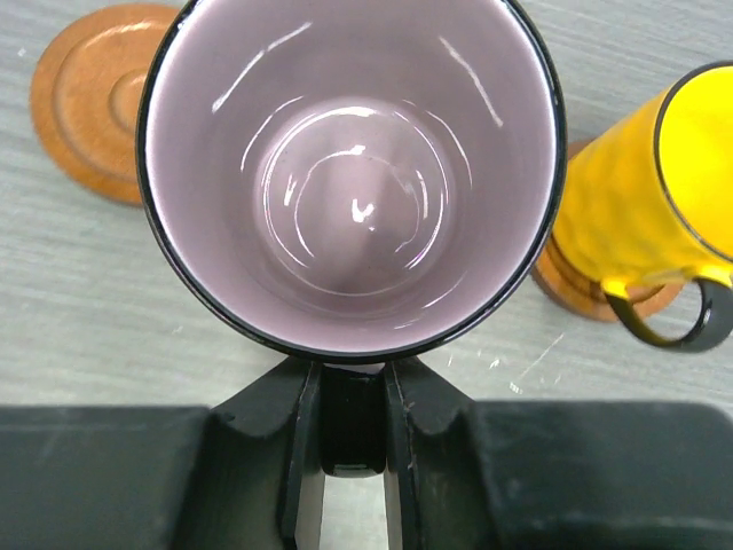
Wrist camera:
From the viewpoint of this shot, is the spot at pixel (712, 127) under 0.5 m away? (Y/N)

Y

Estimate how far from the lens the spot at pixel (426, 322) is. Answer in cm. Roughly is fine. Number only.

10

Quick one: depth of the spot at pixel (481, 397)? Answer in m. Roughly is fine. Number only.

0.24

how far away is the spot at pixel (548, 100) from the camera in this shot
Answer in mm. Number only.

95

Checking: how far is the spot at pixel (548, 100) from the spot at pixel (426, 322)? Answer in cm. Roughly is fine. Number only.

5

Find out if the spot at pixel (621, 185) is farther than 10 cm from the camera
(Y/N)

Y

